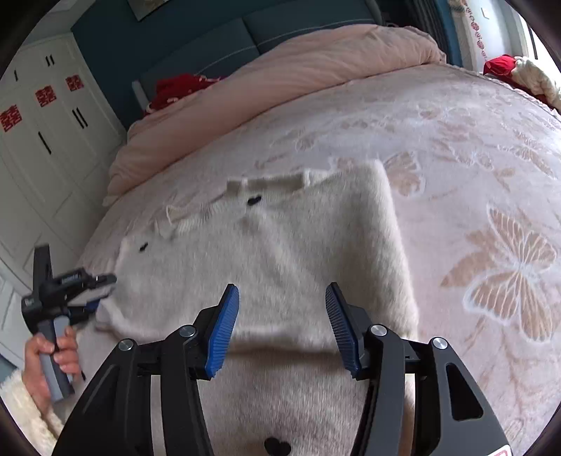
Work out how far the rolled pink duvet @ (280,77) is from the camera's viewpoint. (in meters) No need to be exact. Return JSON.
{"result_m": 0.60}

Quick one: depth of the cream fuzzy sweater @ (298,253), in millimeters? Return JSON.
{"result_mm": 209}

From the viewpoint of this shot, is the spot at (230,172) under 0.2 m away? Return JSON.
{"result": false}

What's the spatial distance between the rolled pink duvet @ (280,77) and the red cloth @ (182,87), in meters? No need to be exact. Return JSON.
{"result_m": 0.61}

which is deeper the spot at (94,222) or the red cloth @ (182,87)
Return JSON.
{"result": "spot at (94,222)"}

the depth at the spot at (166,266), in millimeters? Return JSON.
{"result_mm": 273}

